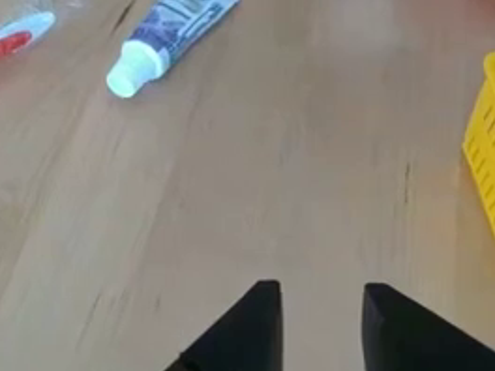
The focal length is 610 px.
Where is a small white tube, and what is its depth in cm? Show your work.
Pixel: (195, 0)
Endpoints: (146, 15), (182, 51)
Apparent size = √((182 - 146)² + (51 - 15)²) = 51 px
Real size ≈ 2.6 cm
Depth = focal length · real size / apparent size = 610 · 2.6 / 51 = 31.1 cm
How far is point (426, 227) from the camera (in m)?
0.297
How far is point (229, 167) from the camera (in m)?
0.291
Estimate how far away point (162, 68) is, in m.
0.295
